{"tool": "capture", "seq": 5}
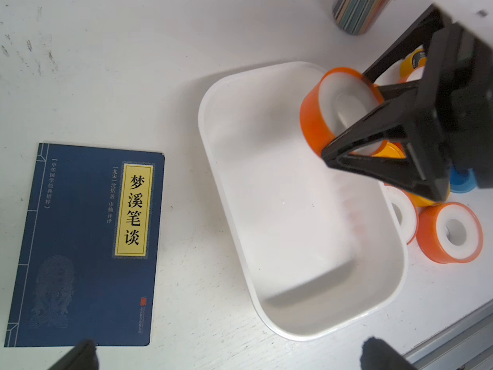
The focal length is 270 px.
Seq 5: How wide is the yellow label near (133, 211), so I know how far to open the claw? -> Approximately 3.0 centimetres.
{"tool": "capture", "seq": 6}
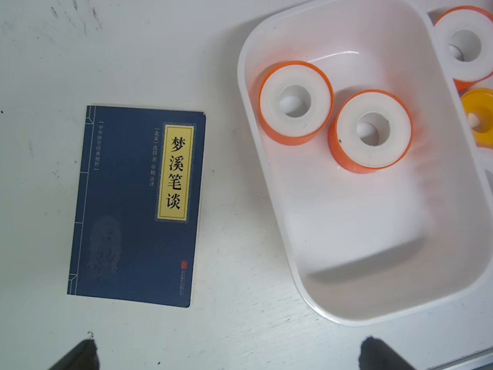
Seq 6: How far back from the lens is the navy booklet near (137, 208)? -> Approximately 27.0 centimetres.
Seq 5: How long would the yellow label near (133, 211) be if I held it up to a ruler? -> Approximately 9.1 centimetres.
